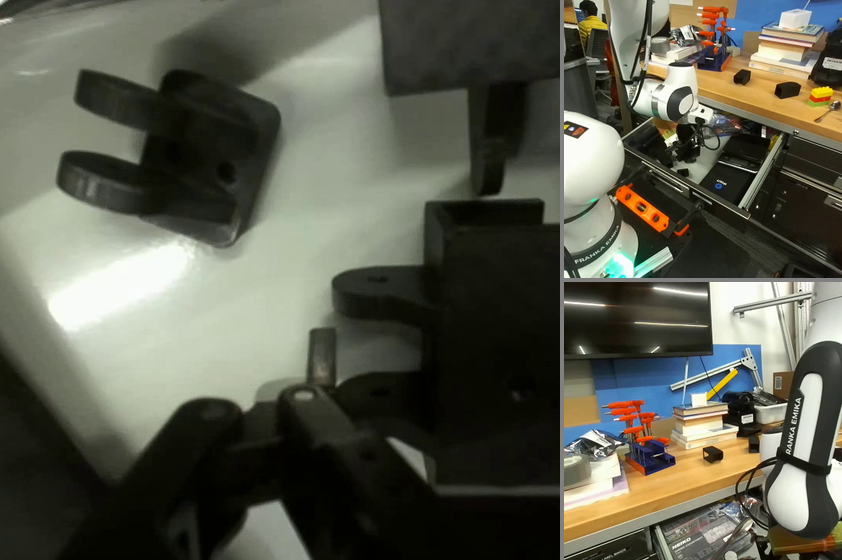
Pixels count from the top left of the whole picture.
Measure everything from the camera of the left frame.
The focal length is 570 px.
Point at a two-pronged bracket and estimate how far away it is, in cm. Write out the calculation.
Location: (203, 151)
Endpoints: (140, 218), (190, 71)
Apparent span = √((190 − 140)² + (218 − 71)²) = 155 px
Real span ≈ 3.9 cm
Distance from the camera = focal length × real span ÷ apparent span = 570 × 3.9 ÷ 155 = 14.3 cm
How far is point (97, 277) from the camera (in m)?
0.17
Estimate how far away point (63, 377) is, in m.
0.18
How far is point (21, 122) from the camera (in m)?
0.15
